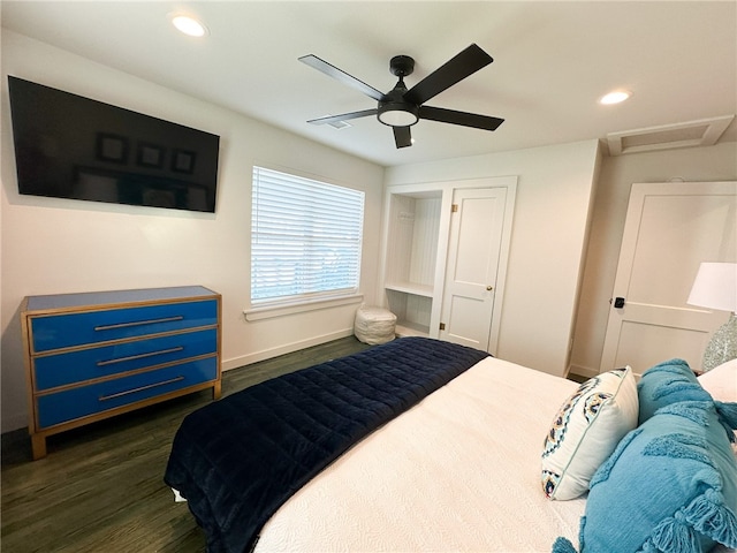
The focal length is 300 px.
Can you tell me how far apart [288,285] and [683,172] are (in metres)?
4.15

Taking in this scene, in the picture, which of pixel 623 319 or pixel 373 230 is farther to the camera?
pixel 373 230

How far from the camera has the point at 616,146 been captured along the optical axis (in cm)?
289

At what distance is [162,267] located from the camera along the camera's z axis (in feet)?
8.20

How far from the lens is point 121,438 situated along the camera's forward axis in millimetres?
1997

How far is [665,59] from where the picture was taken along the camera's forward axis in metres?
1.63

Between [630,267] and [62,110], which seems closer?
[62,110]

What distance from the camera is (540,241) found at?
3.17 m

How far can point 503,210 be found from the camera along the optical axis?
3.38 meters

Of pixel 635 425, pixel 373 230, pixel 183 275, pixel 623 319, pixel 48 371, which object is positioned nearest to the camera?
pixel 635 425

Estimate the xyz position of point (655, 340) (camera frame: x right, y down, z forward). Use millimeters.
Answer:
(2858, 636, 2982)

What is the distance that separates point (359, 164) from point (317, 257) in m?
1.41

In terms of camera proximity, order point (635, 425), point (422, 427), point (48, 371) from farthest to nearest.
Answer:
point (48, 371)
point (422, 427)
point (635, 425)

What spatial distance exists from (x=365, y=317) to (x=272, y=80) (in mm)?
2845

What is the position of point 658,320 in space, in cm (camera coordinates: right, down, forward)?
(285, 44, 295)

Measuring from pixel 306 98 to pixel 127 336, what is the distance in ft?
7.11

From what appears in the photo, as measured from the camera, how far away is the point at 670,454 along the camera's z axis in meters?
0.73

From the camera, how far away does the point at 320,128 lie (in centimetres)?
300

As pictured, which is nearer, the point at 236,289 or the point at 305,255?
the point at 236,289

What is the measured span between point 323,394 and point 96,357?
1531mm

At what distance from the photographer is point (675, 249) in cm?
285

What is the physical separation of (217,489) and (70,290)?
1.98 m

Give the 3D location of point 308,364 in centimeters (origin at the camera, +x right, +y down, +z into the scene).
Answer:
(-67, 97, 331)
